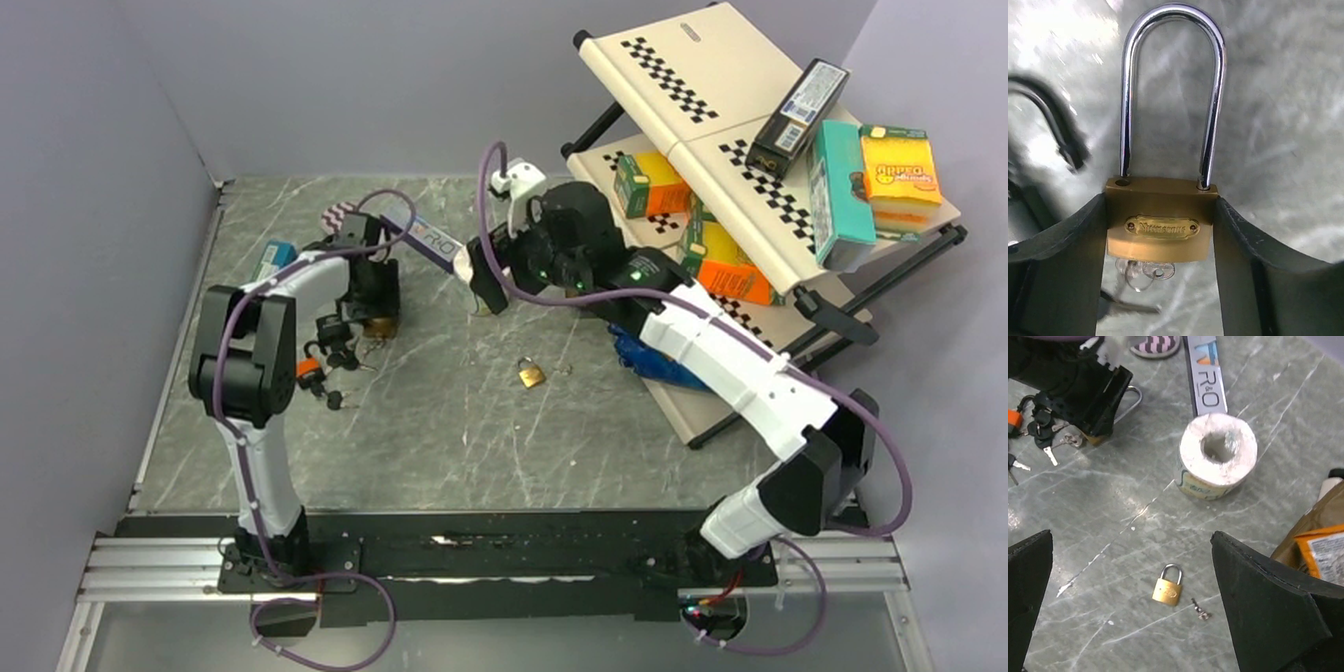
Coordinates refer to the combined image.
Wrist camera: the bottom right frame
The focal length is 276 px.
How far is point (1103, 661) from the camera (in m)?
0.393
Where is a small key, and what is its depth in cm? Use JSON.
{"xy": [1202, 613], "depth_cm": 39.9}
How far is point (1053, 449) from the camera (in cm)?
46.2
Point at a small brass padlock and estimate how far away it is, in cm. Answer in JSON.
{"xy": [1167, 586], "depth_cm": 40.0}
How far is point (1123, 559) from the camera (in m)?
0.421
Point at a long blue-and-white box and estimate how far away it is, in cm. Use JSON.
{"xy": [1207, 374], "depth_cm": 43.2}
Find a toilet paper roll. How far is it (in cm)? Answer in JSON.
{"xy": [1218, 455], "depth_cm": 35.9}
